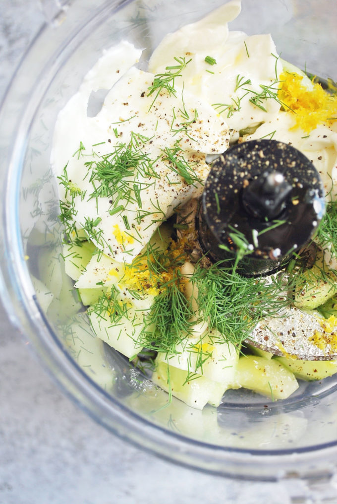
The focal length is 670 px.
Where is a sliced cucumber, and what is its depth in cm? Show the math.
Pixel: (206, 357)
Opposite edges: (159, 352), (236, 364)
Size in the image = √((236 − 159)² + (364 − 352)²) = 78 px
Real size ≈ 3.0 cm
Distance from the camera = focal length × real size / size in the image = 670 × 3.0 / 78 = 25.8 cm
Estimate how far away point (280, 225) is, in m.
0.23
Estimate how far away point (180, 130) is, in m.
0.25
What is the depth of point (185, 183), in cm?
25.2
